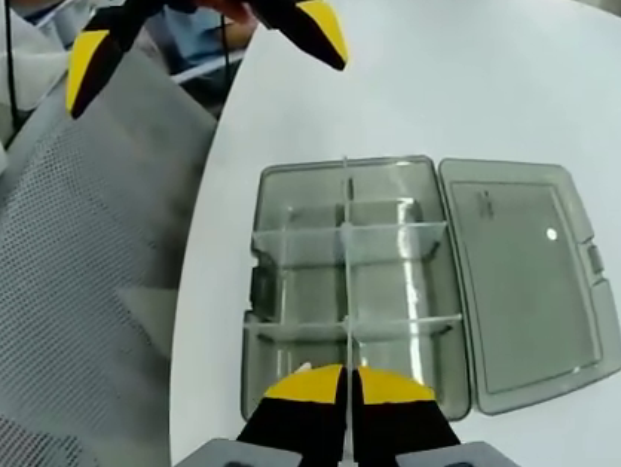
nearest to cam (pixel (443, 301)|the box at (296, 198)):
Pixel (443, 301).
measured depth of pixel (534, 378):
132 mm.
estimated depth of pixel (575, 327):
140 mm.
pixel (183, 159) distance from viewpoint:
291 mm.
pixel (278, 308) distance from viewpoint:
209 mm.
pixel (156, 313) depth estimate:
233 mm.
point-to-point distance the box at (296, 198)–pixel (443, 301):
125 mm.
